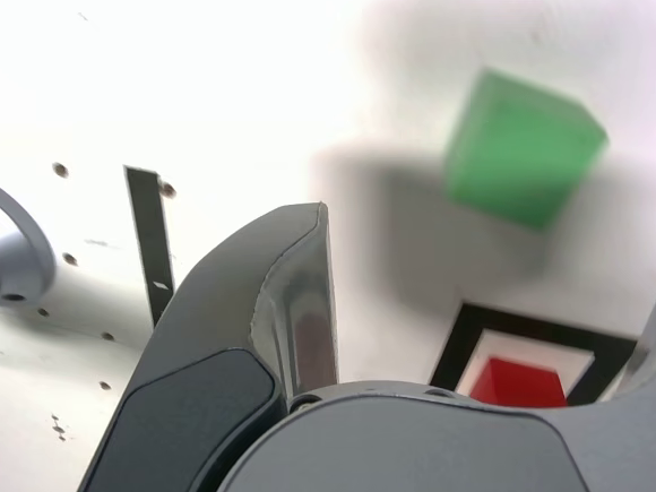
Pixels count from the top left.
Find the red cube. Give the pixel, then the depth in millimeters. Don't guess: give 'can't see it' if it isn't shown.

x=518, y=381, 247 millimetres

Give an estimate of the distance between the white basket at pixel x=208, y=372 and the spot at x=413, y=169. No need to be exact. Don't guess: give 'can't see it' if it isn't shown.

can't see it

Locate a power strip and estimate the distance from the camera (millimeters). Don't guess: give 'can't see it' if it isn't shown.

can't see it

